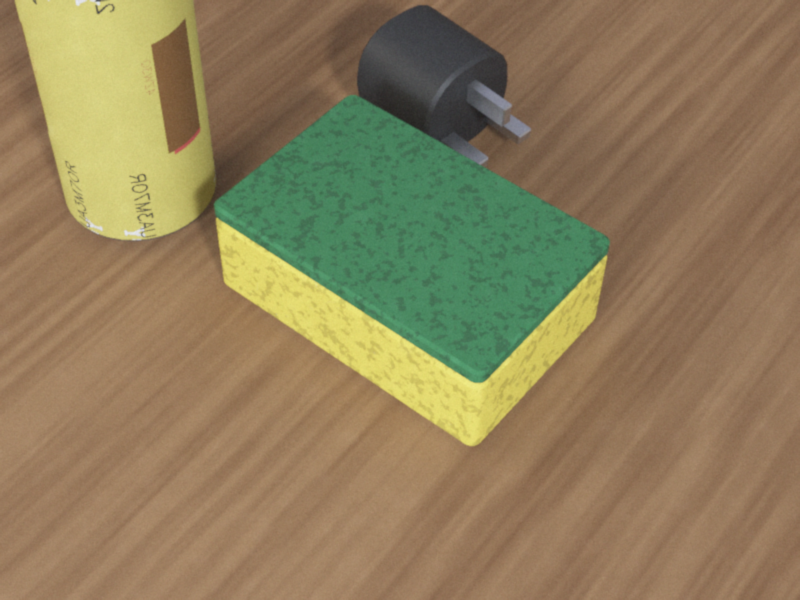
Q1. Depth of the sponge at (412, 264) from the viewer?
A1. ~41 cm

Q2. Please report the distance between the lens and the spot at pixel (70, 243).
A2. ~47 cm

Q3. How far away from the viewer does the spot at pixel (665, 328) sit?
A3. ~45 cm

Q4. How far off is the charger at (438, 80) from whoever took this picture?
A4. ~47 cm

